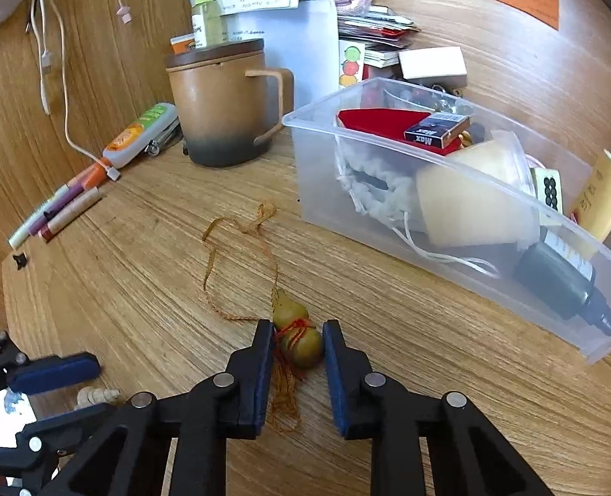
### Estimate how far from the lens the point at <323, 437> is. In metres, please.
0.094 metres

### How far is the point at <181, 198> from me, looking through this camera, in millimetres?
210 millimetres

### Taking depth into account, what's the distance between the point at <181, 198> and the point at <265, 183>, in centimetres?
7.4 centimetres

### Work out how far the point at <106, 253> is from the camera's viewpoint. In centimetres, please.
16.9 centimetres

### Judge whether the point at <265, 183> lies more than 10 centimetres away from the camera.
yes

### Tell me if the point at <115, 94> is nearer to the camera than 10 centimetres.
no

